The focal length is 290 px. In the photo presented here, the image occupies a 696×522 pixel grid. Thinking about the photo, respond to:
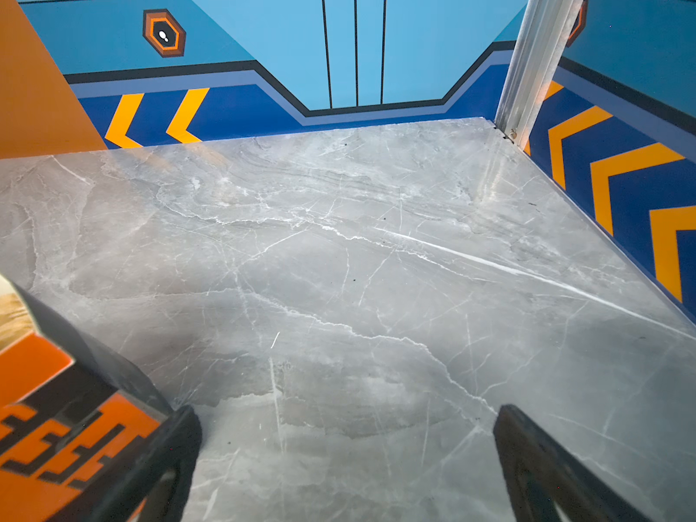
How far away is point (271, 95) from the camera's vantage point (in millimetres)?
394

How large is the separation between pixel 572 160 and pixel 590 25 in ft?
0.44

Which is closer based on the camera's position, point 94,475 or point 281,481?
point 94,475

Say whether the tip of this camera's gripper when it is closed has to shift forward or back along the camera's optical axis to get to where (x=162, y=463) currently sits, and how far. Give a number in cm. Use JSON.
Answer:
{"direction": "back", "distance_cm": 1.7}

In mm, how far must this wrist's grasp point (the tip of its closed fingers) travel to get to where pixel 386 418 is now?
84

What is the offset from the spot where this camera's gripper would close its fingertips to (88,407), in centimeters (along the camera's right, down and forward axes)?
(-8.6, -0.2, 0.3)

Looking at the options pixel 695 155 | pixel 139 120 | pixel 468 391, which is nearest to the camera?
pixel 468 391

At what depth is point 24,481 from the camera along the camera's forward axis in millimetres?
95

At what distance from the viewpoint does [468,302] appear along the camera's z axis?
0.21 metres

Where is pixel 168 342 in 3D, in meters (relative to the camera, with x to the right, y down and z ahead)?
(-0.124, 0.052, 0.205)

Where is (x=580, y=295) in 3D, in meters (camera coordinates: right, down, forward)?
(0.171, 0.023, 0.215)

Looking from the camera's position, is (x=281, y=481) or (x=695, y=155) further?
(x=695, y=155)

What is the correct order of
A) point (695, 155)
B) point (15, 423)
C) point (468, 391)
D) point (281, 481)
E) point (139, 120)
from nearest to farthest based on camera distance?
point (15, 423), point (281, 481), point (468, 391), point (695, 155), point (139, 120)

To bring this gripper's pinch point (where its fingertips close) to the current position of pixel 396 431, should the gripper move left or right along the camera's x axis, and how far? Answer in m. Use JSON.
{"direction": "right", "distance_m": 0.027}

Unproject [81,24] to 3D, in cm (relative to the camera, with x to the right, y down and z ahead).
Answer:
(-29.8, -24.9, 32.3)

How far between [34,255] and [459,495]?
0.37 metres

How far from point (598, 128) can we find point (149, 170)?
518mm

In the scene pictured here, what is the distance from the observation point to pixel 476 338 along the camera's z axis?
0.20 m

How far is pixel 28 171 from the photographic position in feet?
1.18

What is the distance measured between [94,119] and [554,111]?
2.001 feet

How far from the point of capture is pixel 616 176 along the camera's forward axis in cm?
30.4

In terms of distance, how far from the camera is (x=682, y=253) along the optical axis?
0.25 m

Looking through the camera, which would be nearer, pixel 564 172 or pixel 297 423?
pixel 297 423

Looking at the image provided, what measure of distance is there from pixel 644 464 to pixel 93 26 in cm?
58.3

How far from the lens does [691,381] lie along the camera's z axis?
0.17 meters

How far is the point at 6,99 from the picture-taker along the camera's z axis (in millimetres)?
364

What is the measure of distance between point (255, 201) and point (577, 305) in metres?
0.29
